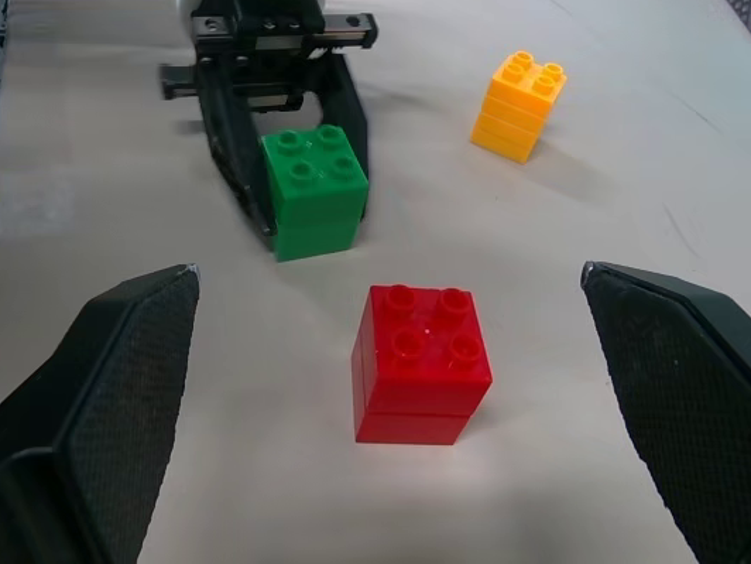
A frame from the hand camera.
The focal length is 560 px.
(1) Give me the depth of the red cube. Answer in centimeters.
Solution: 14 cm.
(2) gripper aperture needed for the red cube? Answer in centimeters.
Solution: 4 cm.
